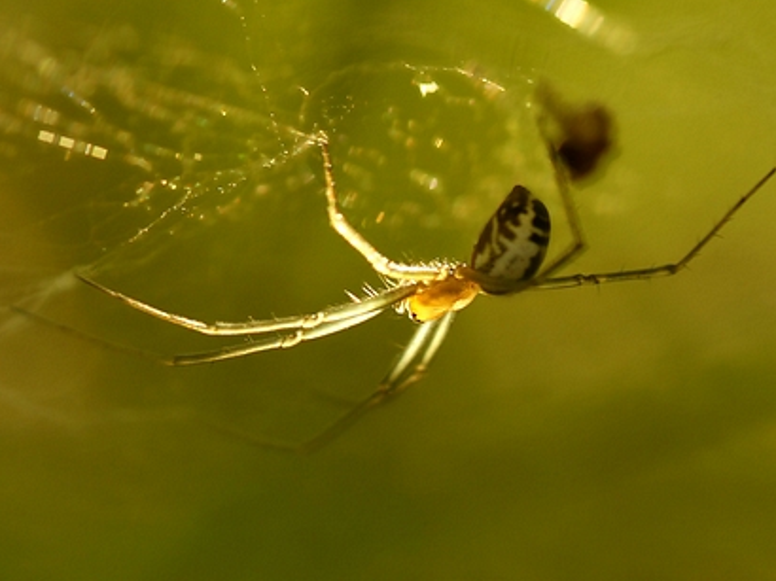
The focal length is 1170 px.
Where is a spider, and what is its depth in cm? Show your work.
Position in the image: (428, 281)
Endpoints: (173, 360), (775, 173)
Size in the image = √((775 − 173)² + (360 − 173)²) = 630 px
Actual size ≈ 2.2 cm
Distance from the camera = focal length × actual size ÷ size in the image = 1170 × 2.2 ÷ 630 = 4.1 cm
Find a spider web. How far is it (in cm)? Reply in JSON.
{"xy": [129, 152], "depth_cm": 3.6}
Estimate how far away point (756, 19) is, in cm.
3.8
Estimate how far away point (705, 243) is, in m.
0.04
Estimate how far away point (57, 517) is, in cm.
3.6
